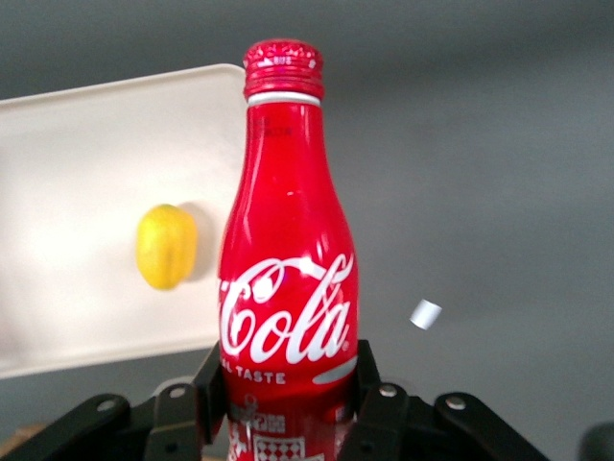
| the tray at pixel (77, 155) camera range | 35.3 cm |
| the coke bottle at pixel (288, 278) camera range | 11.1 cm |
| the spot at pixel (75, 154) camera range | 35.3 cm |
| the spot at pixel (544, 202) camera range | 36.7 cm |
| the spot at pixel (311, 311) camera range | 11.2 cm |
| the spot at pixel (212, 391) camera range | 11.8 cm |
